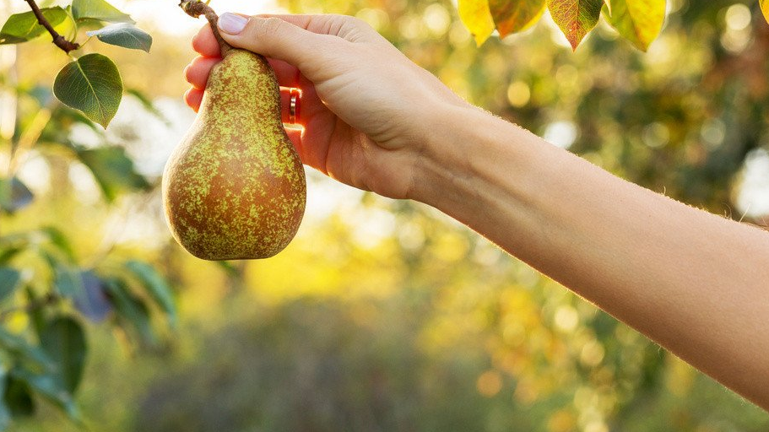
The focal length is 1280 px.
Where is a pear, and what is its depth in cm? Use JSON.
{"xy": [235, 167], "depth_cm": 63.5}
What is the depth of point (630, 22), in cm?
70.6
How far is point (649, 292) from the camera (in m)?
0.644
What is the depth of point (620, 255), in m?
0.649
